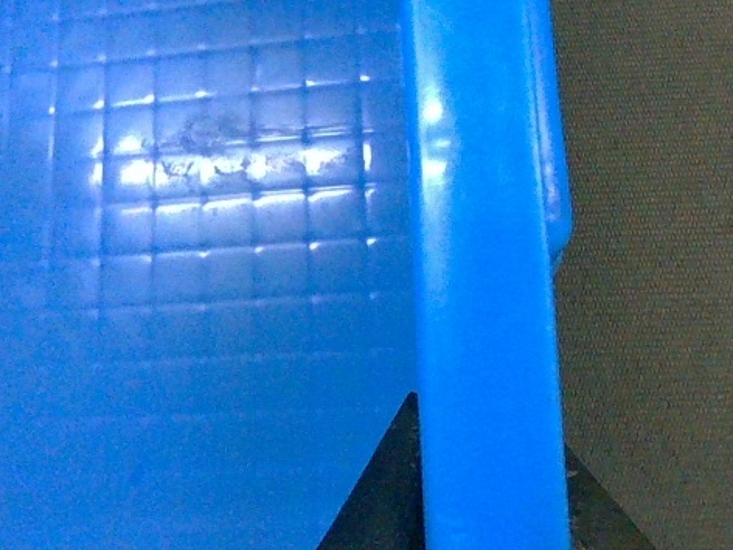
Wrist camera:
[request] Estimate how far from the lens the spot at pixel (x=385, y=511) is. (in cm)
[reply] Maybe 6.8 cm.
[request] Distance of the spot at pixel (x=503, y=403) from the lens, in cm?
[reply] Roughly 6.8 cm.
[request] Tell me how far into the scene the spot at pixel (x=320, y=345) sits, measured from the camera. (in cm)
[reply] It's 23.5 cm away.
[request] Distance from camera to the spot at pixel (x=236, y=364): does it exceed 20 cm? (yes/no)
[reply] yes
